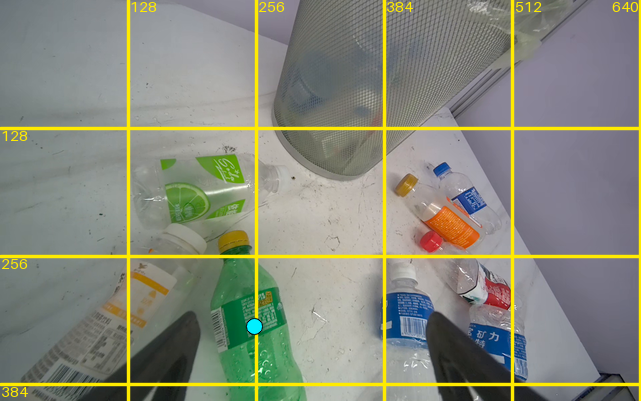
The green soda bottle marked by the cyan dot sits 11 cm from the gripper's fingertips.
